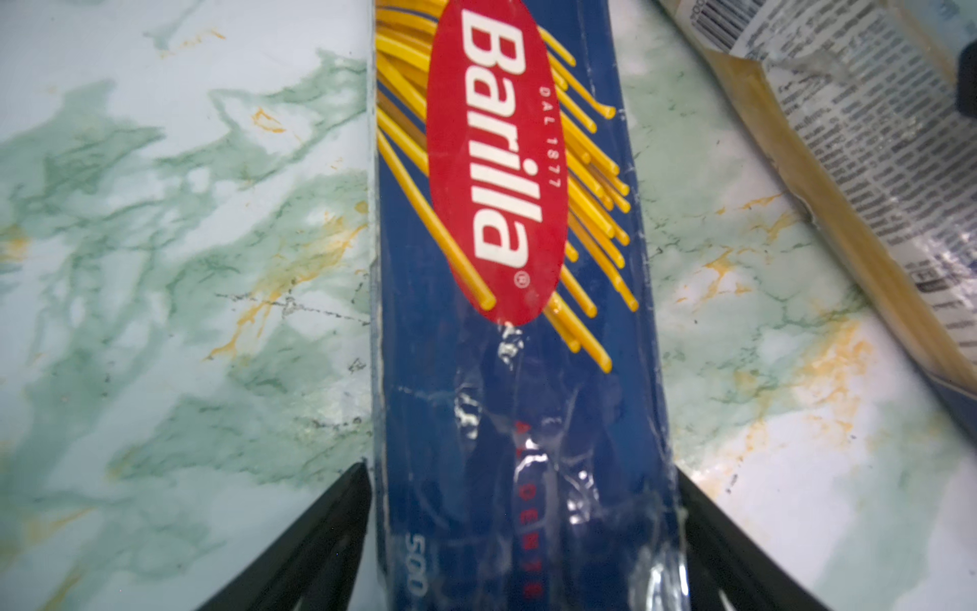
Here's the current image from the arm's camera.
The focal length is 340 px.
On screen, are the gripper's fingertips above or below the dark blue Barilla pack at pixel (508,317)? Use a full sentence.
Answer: In the picture, the gripper's fingertips are below the dark blue Barilla pack at pixel (508,317).
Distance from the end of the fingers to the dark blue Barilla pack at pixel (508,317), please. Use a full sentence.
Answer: Measured at the fingertips, my distance to the dark blue Barilla pack at pixel (508,317) is 49 mm.
